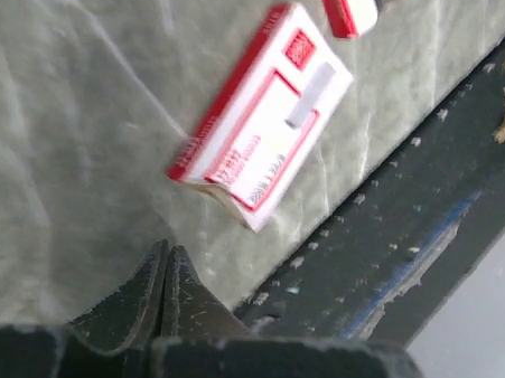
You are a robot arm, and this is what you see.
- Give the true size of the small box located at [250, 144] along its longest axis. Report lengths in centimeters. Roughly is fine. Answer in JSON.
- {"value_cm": 6}
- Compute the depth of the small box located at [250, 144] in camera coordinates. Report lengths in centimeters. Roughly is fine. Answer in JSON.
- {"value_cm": 14}
